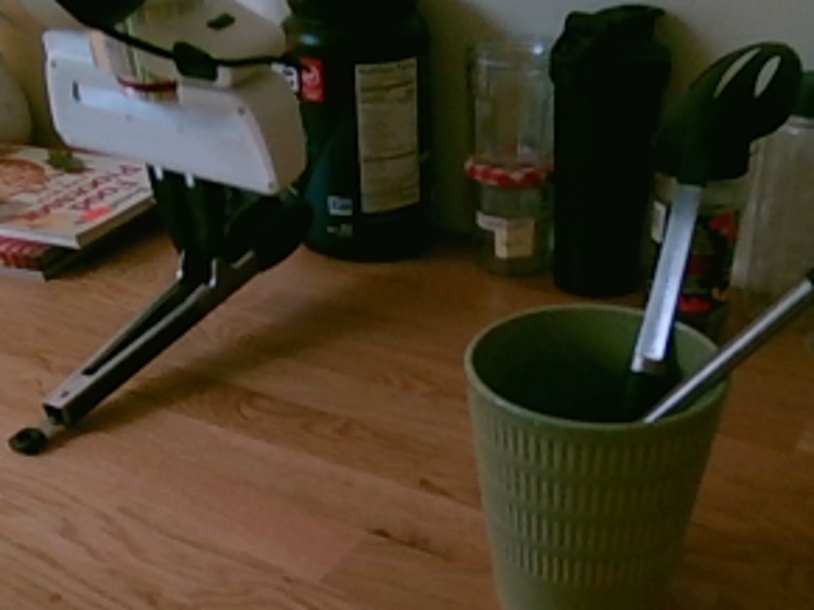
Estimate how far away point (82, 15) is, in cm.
59.5
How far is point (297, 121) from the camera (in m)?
0.732
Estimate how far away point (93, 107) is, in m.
0.771
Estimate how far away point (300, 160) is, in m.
0.744
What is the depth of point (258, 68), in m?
0.696
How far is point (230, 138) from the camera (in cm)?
72.6
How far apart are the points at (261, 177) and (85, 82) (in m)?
0.151
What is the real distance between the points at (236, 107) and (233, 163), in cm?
4.9
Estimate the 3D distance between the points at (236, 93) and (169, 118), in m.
0.076
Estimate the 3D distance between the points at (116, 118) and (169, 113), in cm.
5.0
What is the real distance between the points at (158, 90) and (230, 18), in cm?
6.9
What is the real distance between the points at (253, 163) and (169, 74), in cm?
7.5
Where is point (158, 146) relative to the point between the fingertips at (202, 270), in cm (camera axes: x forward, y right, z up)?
-8.2, -1.2, 7.4
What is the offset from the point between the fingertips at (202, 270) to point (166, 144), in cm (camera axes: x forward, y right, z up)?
-8.7, -0.4, 7.4
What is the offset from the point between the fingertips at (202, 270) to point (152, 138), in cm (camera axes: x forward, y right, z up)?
-8.4, -1.5, 7.9
